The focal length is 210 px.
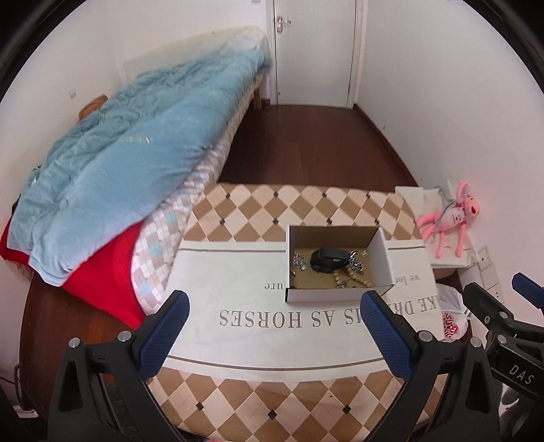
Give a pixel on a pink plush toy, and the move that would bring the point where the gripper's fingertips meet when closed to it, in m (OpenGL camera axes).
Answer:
(449, 218), offset (0.764, 0.090, -0.533)

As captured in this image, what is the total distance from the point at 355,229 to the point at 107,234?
1.646 ft

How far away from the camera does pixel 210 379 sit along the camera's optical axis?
0.890 feet

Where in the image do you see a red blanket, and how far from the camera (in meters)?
(102, 272), 0.344 meters

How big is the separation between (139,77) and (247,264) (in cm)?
208.7

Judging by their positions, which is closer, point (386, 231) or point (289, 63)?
point (386, 231)

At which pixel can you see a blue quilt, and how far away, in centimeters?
(129, 143), 39.1 centimeters

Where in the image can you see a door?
[315, 48]

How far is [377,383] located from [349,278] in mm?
210

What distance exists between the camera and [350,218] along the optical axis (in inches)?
18.22

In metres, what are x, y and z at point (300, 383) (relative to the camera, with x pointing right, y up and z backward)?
(0.044, -0.244, -0.267)

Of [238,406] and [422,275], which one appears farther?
[422,275]

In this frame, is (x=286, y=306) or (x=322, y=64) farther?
(x=322, y=64)

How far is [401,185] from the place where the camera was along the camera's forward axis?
1193 millimetres

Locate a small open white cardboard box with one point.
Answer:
(383,258)

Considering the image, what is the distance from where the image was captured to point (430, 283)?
351 mm

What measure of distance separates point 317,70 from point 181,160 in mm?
1983

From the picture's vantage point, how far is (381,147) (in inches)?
57.85

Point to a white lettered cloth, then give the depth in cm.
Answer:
[238,296], 36.4 cm

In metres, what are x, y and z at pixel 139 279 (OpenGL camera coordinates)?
(-0.274, -0.101, -0.359)

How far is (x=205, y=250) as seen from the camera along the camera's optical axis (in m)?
0.424

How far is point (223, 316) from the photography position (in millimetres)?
340

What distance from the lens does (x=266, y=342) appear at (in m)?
0.312
